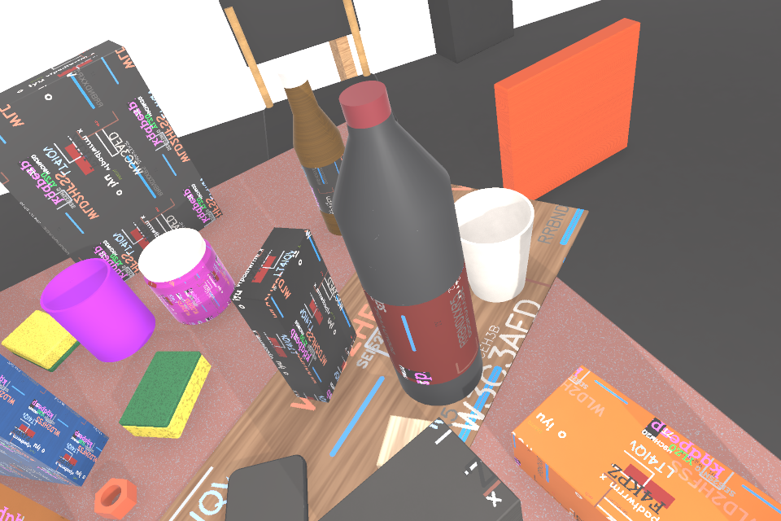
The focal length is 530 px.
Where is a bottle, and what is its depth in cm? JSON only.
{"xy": [313, 140], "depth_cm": 62.4}
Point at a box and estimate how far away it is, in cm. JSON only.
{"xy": [98, 159], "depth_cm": 67.0}
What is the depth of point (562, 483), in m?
0.396
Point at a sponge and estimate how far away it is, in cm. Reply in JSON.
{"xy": [166, 394], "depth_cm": 56.1}
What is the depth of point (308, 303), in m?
0.489
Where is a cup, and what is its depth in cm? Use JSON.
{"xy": [493, 225], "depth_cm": 58.9}
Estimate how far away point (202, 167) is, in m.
2.691
